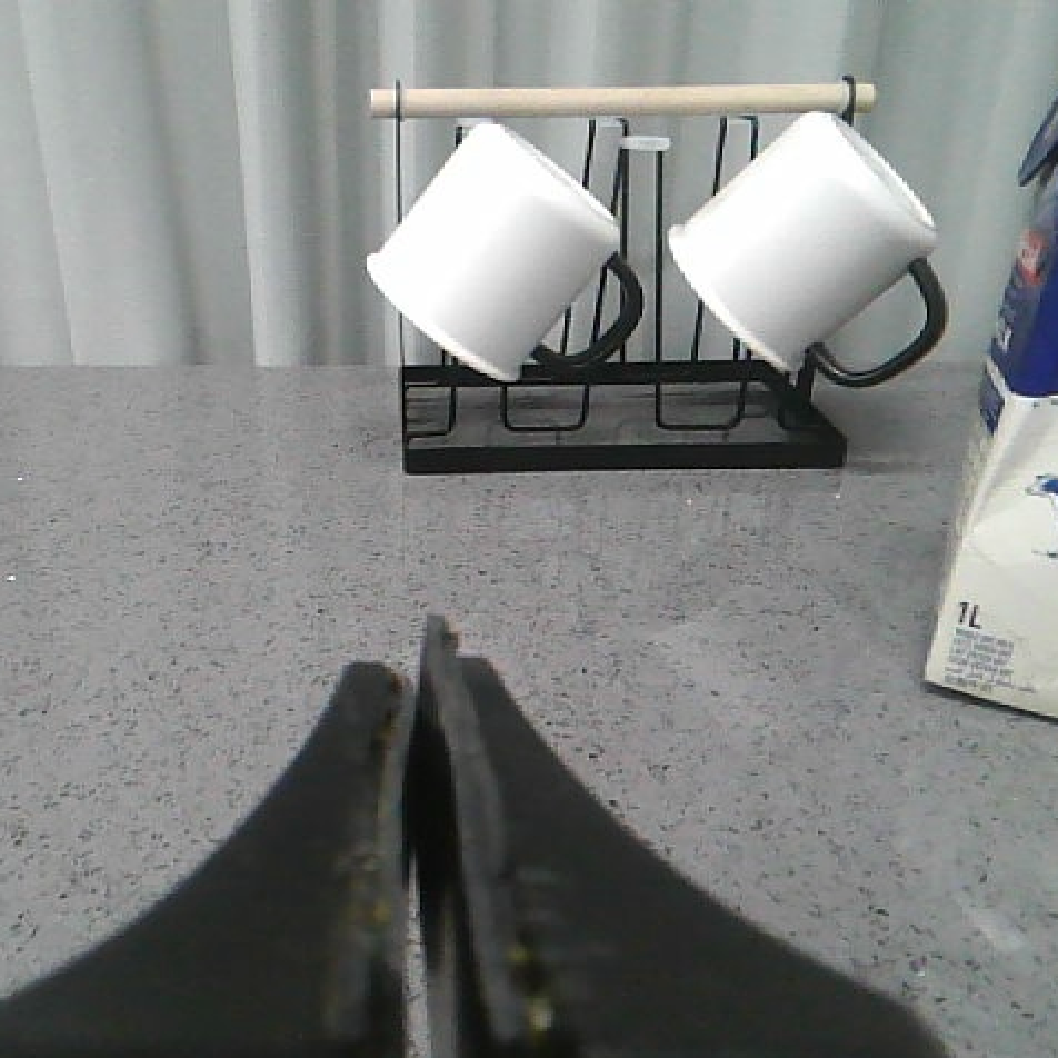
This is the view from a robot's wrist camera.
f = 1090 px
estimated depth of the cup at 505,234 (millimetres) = 480
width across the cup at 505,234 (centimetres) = 13
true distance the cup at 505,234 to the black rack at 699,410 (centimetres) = 19
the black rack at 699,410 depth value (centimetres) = 62
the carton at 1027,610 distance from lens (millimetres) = 362
